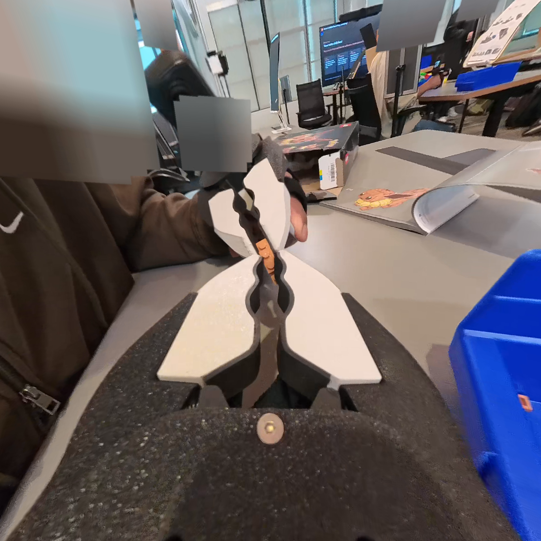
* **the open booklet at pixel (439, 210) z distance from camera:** 30 centimetres.
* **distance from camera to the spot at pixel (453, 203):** 31 centimetres.
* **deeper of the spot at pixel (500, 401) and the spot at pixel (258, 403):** The spot at pixel (258, 403).
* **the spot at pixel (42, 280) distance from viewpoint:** 21 centimetres.
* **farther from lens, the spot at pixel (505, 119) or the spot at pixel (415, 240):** The spot at pixel (505, 119).
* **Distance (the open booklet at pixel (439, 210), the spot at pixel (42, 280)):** 45 centimetres.
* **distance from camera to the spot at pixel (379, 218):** 34 centimetres.
